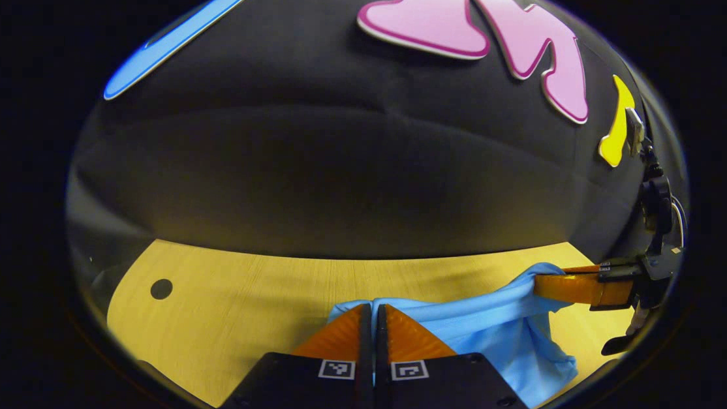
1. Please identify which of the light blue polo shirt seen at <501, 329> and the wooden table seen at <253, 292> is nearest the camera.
The light blue polo shirt
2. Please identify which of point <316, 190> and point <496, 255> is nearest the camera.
Point <316, 190>
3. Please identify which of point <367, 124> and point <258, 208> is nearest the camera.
Point <367, 124>
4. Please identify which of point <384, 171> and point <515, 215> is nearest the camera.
Point <384, 171>
